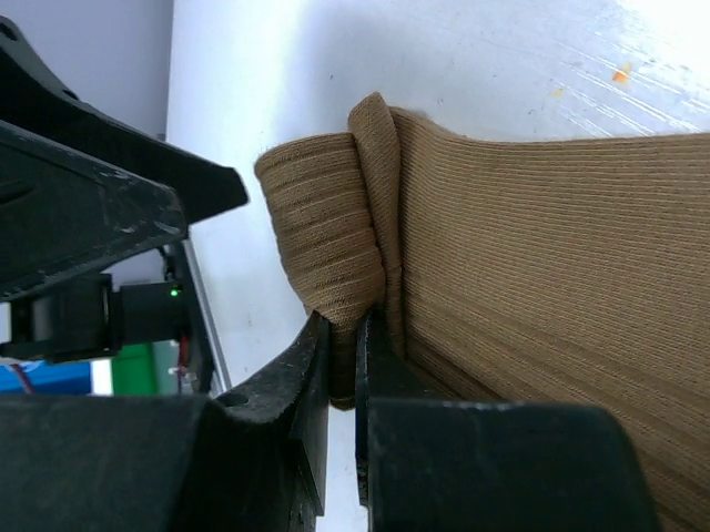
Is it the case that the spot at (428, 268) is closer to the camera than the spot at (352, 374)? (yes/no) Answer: No
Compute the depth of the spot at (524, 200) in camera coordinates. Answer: 101 millimetres
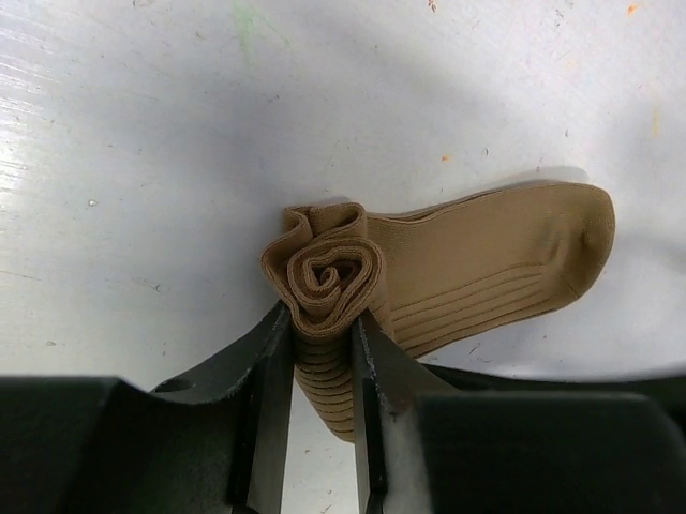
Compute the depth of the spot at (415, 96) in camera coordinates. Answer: 151 millimetres
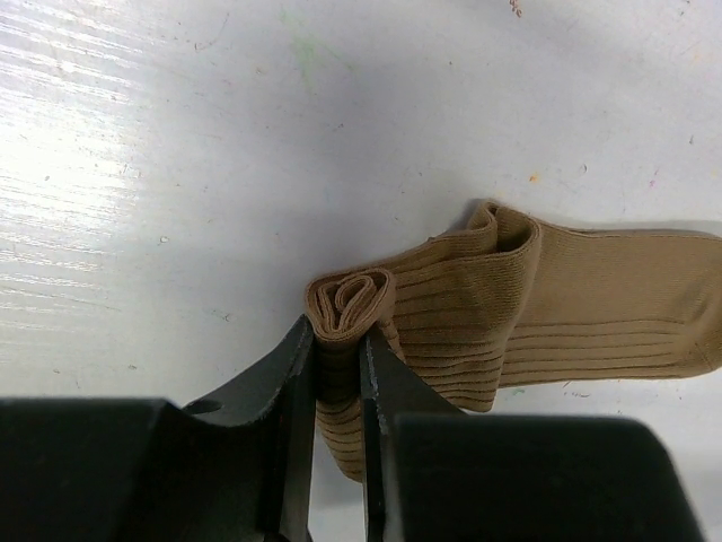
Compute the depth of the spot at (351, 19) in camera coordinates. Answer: 118 millimetres
